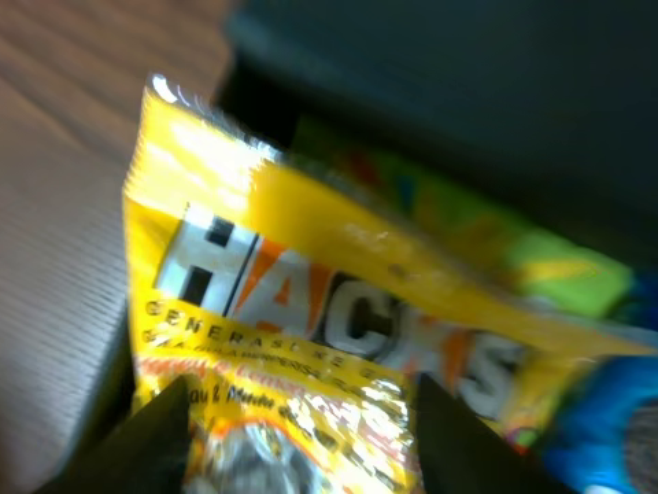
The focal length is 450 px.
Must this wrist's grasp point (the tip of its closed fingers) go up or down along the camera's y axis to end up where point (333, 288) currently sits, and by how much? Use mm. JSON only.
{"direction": "up", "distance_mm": 25}

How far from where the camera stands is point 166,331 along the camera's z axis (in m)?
0.093

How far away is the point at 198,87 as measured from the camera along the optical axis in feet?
0.580

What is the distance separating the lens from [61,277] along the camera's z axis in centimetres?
18.9

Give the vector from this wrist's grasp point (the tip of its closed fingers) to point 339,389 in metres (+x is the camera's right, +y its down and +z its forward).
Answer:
(0.010, -0.002, 0.008)

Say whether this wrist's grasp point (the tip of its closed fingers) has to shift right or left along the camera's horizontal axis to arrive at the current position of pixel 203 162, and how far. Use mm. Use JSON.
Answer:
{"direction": "left", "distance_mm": 17}

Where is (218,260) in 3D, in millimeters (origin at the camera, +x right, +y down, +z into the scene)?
(-23, 3, 92)

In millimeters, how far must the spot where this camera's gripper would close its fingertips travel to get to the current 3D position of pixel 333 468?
25

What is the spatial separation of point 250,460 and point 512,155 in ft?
0.305

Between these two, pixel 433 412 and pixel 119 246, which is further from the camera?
pixel 119 246

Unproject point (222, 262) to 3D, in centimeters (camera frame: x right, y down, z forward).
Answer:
(-2.2, 0.3, 9.2)

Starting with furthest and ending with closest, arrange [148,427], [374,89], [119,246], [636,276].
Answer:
[119,246] > [636,276] > [374,89] > [148,427]

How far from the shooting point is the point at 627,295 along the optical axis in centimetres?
16.9

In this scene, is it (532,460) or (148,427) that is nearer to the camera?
(148,427)

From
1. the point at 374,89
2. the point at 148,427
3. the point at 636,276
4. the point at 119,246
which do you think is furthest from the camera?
the point at 119,246

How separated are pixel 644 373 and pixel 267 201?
139 millimetres

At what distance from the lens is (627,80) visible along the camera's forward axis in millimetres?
174

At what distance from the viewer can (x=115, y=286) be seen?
18.9 cm

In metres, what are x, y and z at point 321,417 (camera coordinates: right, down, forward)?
(-0.002, 0.040, 0.104)

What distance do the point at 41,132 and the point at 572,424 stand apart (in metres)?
0.235

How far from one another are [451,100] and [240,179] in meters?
0.051

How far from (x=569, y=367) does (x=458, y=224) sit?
61 mm

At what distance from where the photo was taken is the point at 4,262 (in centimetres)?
18.8

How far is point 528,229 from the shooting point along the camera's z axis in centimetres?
16.6

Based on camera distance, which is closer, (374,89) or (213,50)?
(374,89)

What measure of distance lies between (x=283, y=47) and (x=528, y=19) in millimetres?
119

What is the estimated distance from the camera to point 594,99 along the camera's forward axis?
0.174 m
